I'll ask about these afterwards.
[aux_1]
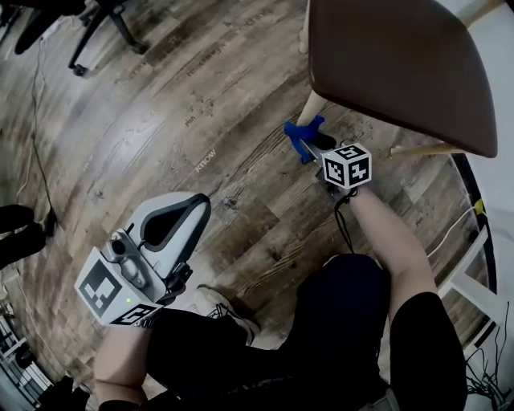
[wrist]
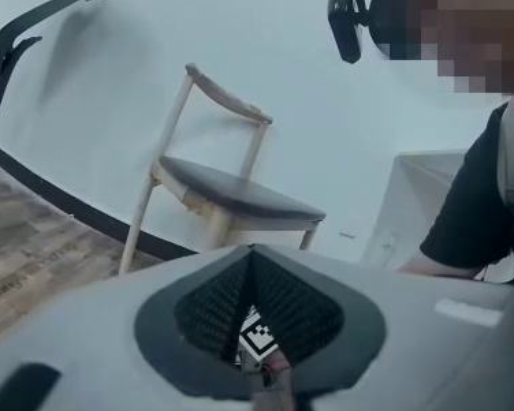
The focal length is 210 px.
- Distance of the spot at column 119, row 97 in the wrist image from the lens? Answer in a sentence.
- The spot at column 119, row 97 in the wrist image lies at roughly 653mm from the camera.
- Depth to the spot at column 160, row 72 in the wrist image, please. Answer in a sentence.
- The depth at the spot at column 160, row 72 in the wrist image is 655mm.
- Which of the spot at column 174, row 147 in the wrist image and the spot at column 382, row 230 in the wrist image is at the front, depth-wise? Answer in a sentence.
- From the camera's viewpoint, the closer of the spot at column 174, row 147 in the wrist image and the spot at column 382, row 230 in the wrist image is the spot at column 174, row 147 in the wrist image.
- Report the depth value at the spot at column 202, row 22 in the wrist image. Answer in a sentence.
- Seen from the camera, the spot at column 202, row 22 in the wrist image lies at a depth of 625mm.
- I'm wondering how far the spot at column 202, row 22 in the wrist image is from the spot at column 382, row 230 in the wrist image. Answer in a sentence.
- The Euclidean distance from the spot at column 382, row 230 in the wrist image to the spot at column 202, row 22 in the wrist image measures 1259mm.
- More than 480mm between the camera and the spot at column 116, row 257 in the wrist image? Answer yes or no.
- Yes
